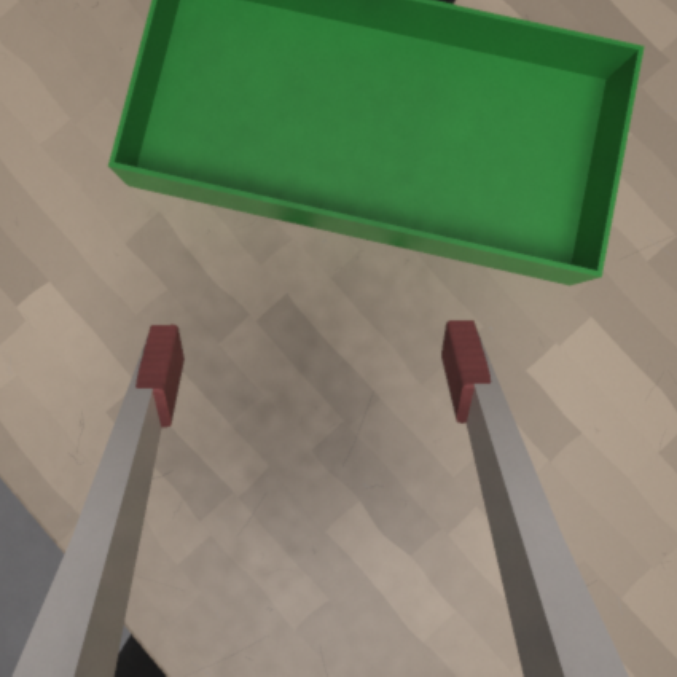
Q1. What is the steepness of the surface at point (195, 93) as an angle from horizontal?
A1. around 0 deg

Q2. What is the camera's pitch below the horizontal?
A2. around 86 deg

